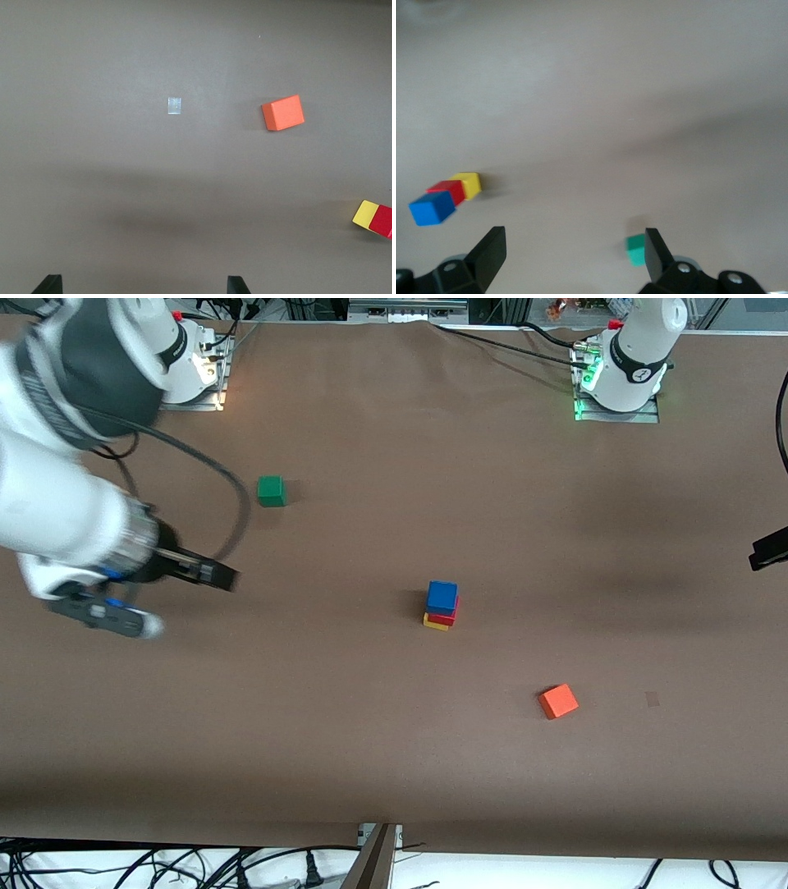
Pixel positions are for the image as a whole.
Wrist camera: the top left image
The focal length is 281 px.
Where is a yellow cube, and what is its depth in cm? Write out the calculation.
Pixel: (364, 213)
Endpoints: (361, 226), (371, 203)
Size in the image = sqrt((371 - 361)^2 + (226 - 203)^2) = 25 px
Actual size ≈ 5.0 cm
Distance from the camera = focal length * actual size / size in the image = 281 * 5.0 / 25 = 56.2 cm
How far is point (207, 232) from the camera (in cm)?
56.5
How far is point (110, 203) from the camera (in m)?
0.556
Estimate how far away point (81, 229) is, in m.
0.565
